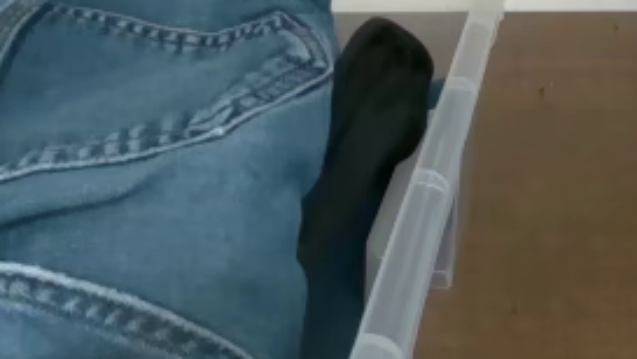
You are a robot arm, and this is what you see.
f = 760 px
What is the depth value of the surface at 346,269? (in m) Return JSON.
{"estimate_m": 0.228}
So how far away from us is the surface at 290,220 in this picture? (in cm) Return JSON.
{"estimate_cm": 21.7}
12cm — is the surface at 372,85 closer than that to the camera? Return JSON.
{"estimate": false}
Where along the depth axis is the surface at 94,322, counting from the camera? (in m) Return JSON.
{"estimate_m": 0.192}
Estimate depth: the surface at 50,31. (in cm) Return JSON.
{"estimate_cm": 32.6}
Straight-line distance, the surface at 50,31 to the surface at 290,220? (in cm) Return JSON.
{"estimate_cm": 17.1}
